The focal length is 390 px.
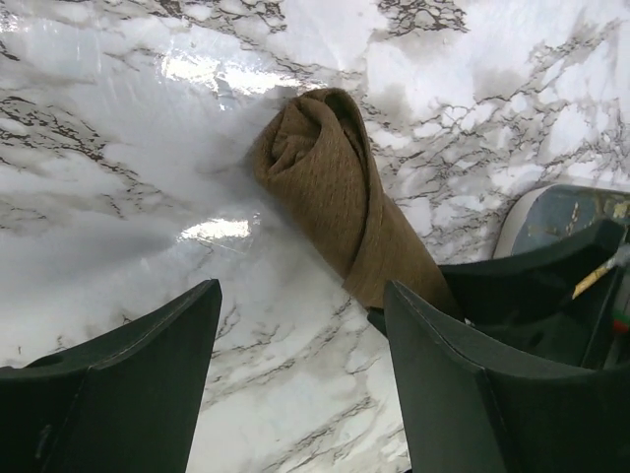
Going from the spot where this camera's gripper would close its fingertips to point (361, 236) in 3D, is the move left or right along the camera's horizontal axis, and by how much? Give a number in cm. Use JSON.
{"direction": "right", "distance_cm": 2.7}

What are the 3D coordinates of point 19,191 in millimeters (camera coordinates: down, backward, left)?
(-17, -132, 103)

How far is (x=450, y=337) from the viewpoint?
0.293ft

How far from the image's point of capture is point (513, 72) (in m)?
0.26

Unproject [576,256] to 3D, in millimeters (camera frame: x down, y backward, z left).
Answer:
(7, -170, -115)

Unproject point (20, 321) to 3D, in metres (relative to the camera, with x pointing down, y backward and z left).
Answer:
(0.031, -0.145, 0.113)

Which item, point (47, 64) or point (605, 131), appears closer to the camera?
point (47, 64)

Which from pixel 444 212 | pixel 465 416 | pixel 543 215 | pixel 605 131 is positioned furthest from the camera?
pixel 605 131

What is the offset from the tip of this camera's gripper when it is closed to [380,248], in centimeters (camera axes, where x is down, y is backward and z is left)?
(-1.5, -3.7, -3.7)

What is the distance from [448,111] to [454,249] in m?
0.10

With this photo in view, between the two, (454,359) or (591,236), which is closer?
(454,359)

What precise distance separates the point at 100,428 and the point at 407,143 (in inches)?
8.08

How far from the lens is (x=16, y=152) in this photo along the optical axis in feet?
0.42

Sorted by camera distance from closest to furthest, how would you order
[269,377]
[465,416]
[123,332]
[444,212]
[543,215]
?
[465,416] → [123,332] → [269,377] → [444,212] → [543,215]

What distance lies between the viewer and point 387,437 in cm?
33.2

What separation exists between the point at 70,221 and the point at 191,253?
4.9cm

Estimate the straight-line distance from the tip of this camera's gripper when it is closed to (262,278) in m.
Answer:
0.06

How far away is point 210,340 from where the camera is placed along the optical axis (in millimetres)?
137

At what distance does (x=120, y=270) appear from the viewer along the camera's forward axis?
6.28 inches

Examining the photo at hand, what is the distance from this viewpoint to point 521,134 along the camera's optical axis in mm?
293

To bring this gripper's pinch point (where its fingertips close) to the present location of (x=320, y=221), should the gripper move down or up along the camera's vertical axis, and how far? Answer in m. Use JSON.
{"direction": "up", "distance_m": 0.028}

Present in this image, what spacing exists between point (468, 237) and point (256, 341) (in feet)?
0.60

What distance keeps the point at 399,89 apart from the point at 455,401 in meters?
0.18

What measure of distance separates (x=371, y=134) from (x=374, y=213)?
0.183ft

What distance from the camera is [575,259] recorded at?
17.2cm

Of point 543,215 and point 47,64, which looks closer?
point 47,64

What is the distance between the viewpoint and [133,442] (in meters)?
0.08
